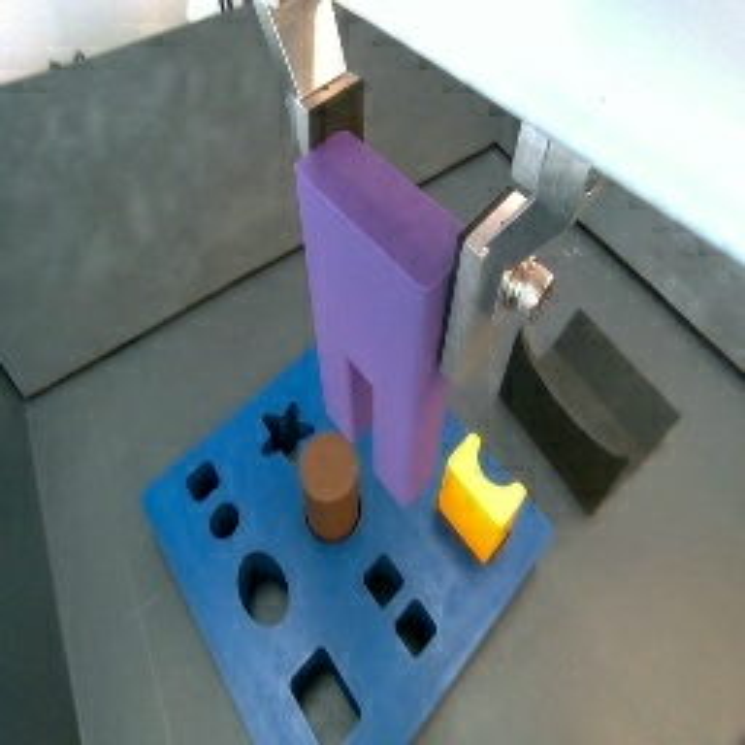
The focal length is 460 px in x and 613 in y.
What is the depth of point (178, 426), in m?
0.443
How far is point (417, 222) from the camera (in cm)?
12.7
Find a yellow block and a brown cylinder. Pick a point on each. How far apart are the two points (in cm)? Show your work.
Yellow block: at (481, 510), depth ≈ 30.3 cm
Brown cylinder: at (330, 472), depth ≈ 30.9 cm
Difference across the image ≈ 10.3 cm
Depth difference = 30.9 − 30.3 = 0.6 cm
Straight-line distance = √(difference across the image² + depth difference²) = √(10.3² + 0.6²) = 10.3 cm
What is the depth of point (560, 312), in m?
0.515
